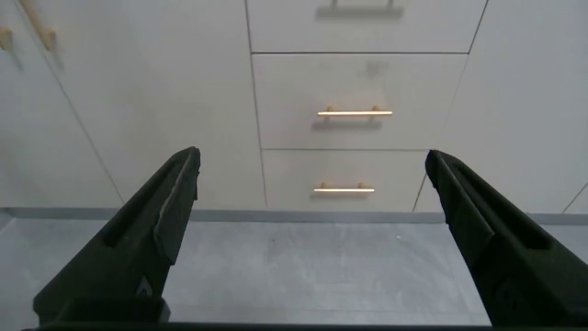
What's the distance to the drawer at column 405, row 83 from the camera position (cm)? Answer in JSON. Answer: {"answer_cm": 64.2}
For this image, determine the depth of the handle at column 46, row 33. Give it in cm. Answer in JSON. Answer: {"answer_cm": 57.7}
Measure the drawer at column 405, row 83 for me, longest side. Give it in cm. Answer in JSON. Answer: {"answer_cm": 43.2}
